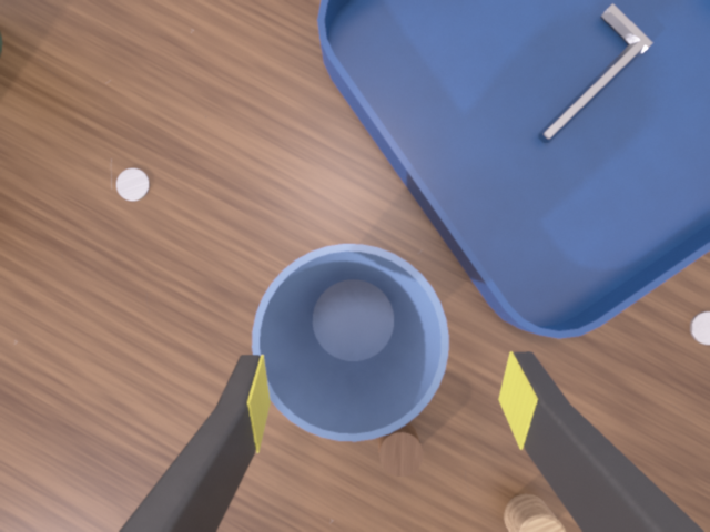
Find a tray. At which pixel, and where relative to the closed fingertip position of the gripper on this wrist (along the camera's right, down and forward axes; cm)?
(518, 190), offset (8.8, -8.6, 9.8)

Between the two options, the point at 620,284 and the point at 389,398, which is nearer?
the point at 389,398

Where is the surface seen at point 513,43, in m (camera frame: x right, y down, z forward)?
(0.097, -0.137, 0.241)

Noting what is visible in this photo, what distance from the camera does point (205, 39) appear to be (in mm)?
246

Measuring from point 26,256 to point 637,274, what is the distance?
37.4cm

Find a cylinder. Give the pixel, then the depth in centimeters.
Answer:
[530, 515], 21.5 centimeters

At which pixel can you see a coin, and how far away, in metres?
(133, 184), 0.242 metres

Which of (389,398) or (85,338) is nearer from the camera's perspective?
(389,398)

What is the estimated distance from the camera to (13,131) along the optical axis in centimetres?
24.6

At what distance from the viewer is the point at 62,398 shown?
0.789ft

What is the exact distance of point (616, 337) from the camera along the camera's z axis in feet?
0.780

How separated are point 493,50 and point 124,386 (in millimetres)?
307

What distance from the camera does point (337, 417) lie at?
168mm

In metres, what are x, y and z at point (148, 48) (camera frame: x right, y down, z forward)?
(-0.130, -0.137, 0.247)

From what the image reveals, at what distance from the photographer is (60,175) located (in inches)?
9.64

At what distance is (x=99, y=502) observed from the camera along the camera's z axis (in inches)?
9.38

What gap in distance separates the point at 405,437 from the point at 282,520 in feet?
0.311

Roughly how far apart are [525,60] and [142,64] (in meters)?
0.238

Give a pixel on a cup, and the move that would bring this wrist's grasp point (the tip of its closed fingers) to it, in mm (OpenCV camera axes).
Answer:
(351,341), offset (-13, 6, 95)

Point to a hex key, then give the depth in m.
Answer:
(606, 77), 0.232 m

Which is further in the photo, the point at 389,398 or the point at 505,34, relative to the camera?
the point at 505,34

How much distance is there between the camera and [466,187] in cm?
23.9
